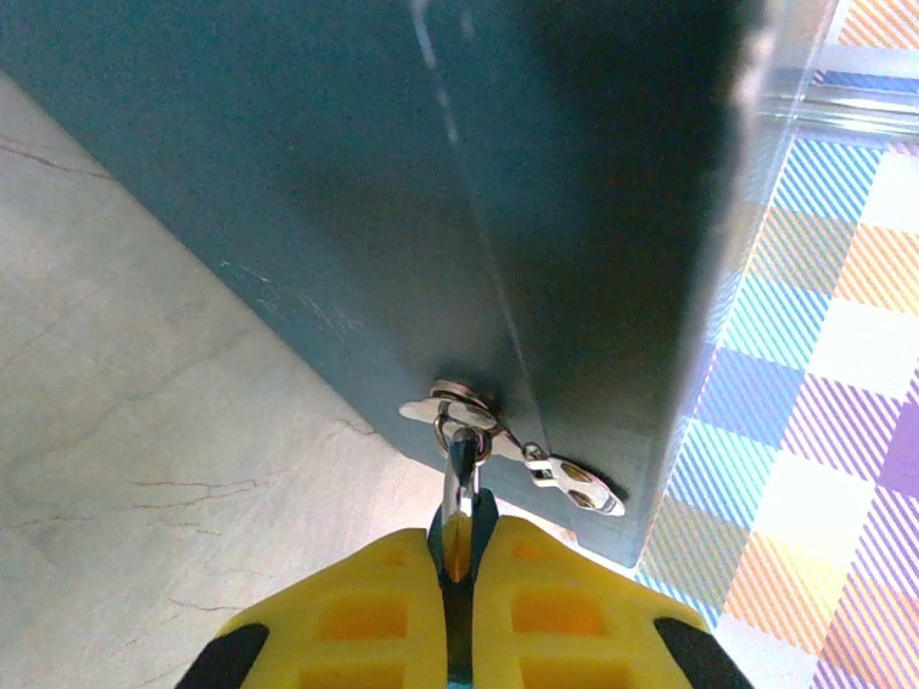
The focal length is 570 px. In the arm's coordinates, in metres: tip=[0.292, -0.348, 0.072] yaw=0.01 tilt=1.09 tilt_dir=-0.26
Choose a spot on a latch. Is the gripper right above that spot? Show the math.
Latch: pixel (453, 406)
Where the gripper would land: (228, 447)
Gap right in the picture ≈ 0.018 m
Gap up in the picture ≈ 0.015 m
Picture right, in the arm's axes = (cos(yaw), sin(yaw)) = (cos(0.01), sin(0.01)) = (1.000, 0.010)
Picture up, in the arm's axes = (-sin(yaw), cos(yaw)) = (-0.010, 1.000)
Move = gap right · picture right + gap up · picture up = 0.018 · (1.000, 0.010) + 0.015 · (-0.010, 1.000) = (0.018, 0.015) m
Target = tip + move = (0.292, -0.348) + (0.018, 0.015) = (0.310, -0.333) m
Distance to move = √(0.018² + 0.015²) = 0.023 m
Lined up (within 0.02 m)? 0.023 ≥ 0.02, so no
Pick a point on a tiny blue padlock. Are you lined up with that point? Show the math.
Tiny blue padlock: pixel (461, 467)
Where the gripper would land: (228, 447)
Gap right in the picture ≈ 0.009 m
Gap up in the picture ≈ 0.012 m (measured in the arm's xy plane; from this camera angle, the point appears below the landing spot)
Picture right, in the arm's axes = (cos(yaw), sin(yaw)) = (cos(0.01), sin(0.01)) = (1.000, 0.010)
Picture up, in the arm's axes = (-sin(yaw), cos(yaw)) = (-0.010, 1.000)
Move = gap right · picture right + gap up · picture up = 0.009 · (1.000, 0.010) + 0.012 · (-0.010, 1.000) = (0.009, 0.012) m
Target = tip + move = (0.292, -0.348) + (0.009, 0.012) = (0.301, -0.336) m
Distance to move = √(0.009² + 0.012²) = 0.015 m
Lined up (within 0.02 m)? 0.015 < 0.02, so yes
